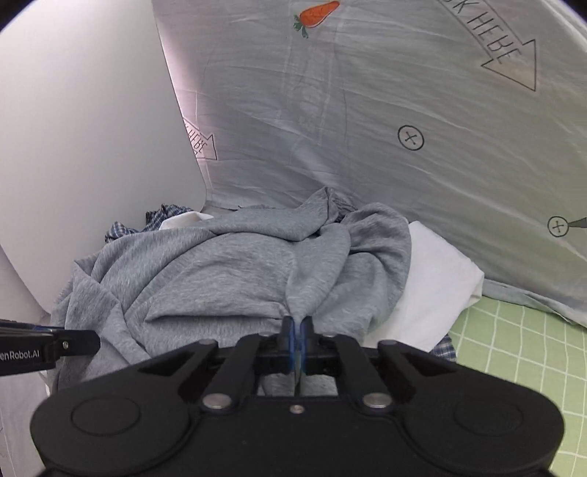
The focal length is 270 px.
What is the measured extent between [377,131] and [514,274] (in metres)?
0.239

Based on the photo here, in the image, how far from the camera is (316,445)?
0.043 metres

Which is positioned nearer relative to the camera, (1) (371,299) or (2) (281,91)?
(1) (371,299)

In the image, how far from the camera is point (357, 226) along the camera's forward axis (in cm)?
26.3

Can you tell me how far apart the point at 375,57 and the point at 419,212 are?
0.186 metres

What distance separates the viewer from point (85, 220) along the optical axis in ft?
1.062

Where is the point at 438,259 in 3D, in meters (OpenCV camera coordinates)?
(0.139, 0.004, 0.250)

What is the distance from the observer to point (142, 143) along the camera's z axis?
1.224 feet

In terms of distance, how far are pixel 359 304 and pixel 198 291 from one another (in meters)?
0.115

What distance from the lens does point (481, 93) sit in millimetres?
176

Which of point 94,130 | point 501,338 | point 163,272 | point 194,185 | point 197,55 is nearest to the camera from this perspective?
point 163,272

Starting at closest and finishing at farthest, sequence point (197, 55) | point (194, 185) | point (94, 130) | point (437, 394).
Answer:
point (437, 394) → point (94, 130) → point (197, 55) → point (194, 185)

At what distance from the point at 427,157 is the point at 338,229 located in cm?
12.7

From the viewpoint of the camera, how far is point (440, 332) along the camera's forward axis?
22.3 cm

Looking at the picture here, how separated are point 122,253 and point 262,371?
0.620 ft

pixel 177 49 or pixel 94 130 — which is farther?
pixel 177 49

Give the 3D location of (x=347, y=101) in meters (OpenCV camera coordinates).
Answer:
(0.055, -0.177, 0.277)

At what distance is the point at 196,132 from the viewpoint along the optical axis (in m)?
0.457

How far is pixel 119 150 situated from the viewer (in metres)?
0.342

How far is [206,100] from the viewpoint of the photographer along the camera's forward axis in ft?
1.342

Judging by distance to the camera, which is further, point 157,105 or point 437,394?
point 157,105

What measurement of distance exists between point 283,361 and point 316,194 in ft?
0.967

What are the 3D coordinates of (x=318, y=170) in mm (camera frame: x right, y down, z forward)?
(26, -119, 371)
